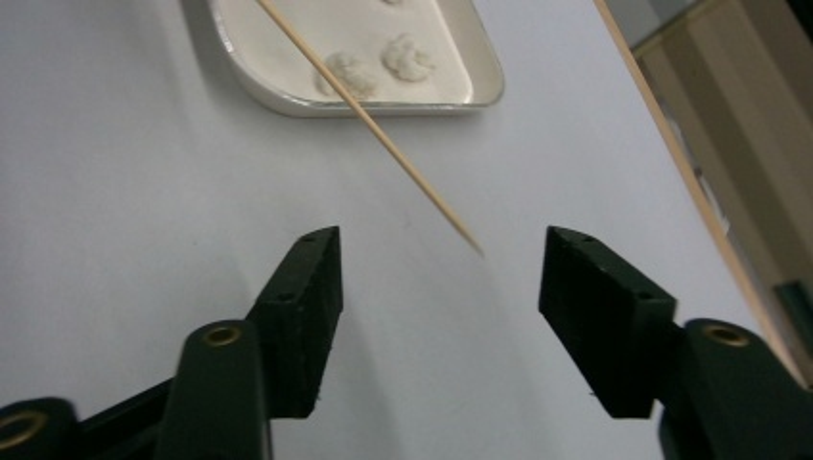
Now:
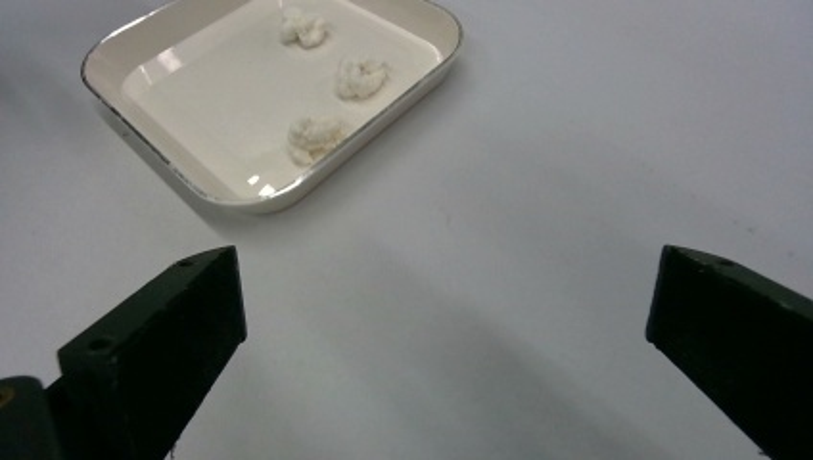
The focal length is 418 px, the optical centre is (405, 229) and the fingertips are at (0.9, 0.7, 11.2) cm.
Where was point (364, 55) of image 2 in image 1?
[424, 47]
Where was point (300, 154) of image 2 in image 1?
[326, 81]
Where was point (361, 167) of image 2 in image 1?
[364, 132]
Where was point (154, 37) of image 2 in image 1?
out of view
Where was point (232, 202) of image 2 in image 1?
[246, 68]
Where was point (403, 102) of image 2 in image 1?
[429, 109]
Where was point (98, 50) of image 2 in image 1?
out of view
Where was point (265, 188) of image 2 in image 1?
[276, 82]
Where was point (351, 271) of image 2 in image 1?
[307, 210]
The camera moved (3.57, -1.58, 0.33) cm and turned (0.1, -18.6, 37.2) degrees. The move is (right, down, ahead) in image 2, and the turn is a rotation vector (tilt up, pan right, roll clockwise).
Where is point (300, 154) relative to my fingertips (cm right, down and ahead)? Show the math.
Same point in image 1: (326, 81)
Lens distortion: small
Without the rotation = (326, 81) rotated by (-0.1, 18.6, -37.2) degrees = (383, 121)
Shift in x = 383 − 300 = 83 px
Pixels from centre = 383 − 405 = -22 px
Depth = (focal length × move right − pixels from centre × move ahead) ÷ shift = (418 × 3.57 − (-22) × 0.33) ÷ 83 = (1492.26 − (-7.26)) ÷ 83 = 1499.52 ÷ 83 = 18.1 cm
Right of the camera = (x − centre x) × depth ÷ focal length = (300 − 405) × 18.1 ÷ 418 = -4.5 cm
Down from the camera = (y − centre y) × depth ÷ focal length = (154 − 229) × 18.1 ÷ 418 = -3.2 cm
Offset = (right, down, depth) − fingertips = (-4.5, -3.2, 18.1) − (0.9, 0.7, 11.2) = (-5.4, -3.9, 6.9) cm
Would the fingertips close on that exact spot? no
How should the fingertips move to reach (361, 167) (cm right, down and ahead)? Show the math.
Same point in image 1: (364, 132)
Lens distortion: small
Without the rotation = (364, 132) rotated by (-0.1, 18.6, -37.2) degrees = (441, 135)
Shift in x = 441 − 361 = 80 px
Pixels from centre = 441 − 405 = 36 px
Depth = (focal length × move right − pixels from centre × move ahead) ÷ shift = (418 × 3.57 − 36 × 0.33) ÷ 80 = (1492.26 − 11.88) ÷ 80 = 1480.38 ÷ 80 = 18.5 cm
Right of the camera = (x − centre x) × depth ÷ focal length = (361 − 405) × 18.5 ÷ 418 = -1.9 cm
Down from the camera = (y − centre y) × depth ÷ focal length = (167 − 229) × 18.5 ÷ 418 = -2.7 cm
Offset = (right, down, depth) − fingertips = (-1.9, -2.7, 18.5) − (0.9, 0.7, 11.2) = (-2.8, -3.4, 7.3) cm
Would the fingertips close on that exact spot? no
